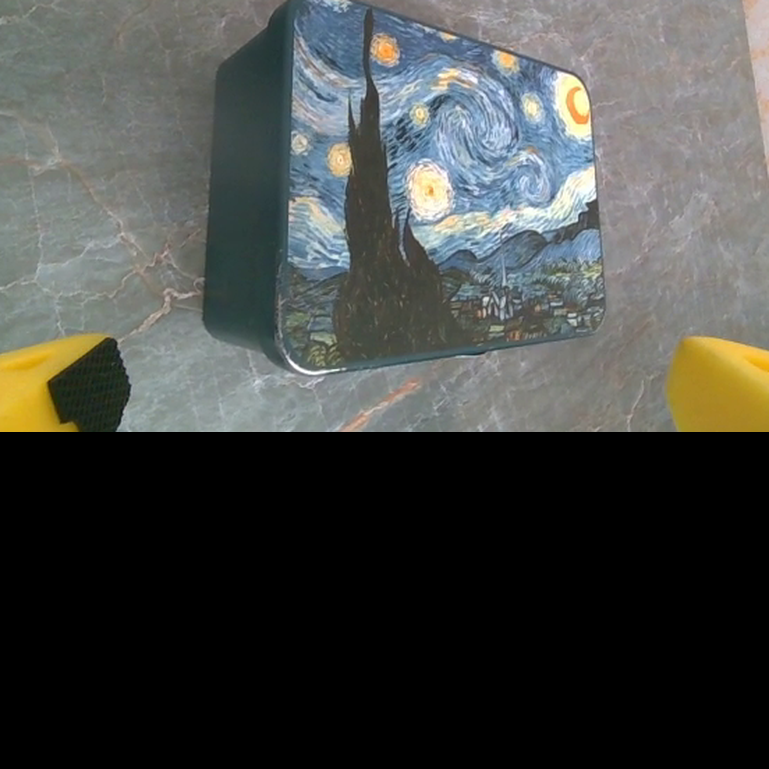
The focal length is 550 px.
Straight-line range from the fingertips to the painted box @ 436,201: 117 mm.
